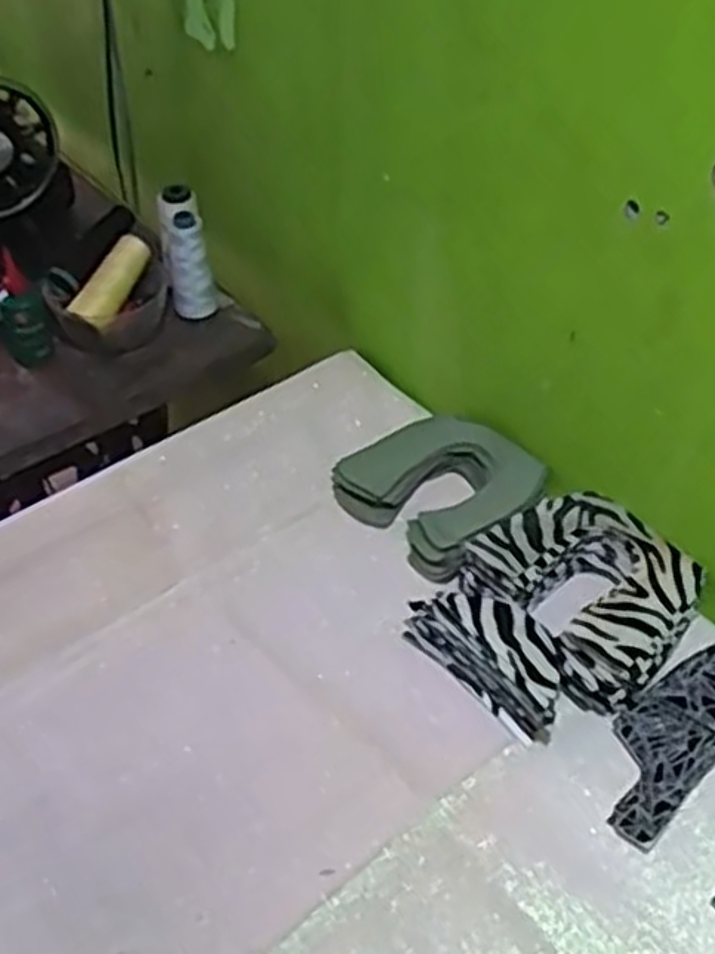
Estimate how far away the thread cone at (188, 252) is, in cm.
102.5
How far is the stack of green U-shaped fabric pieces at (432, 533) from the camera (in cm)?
85.5
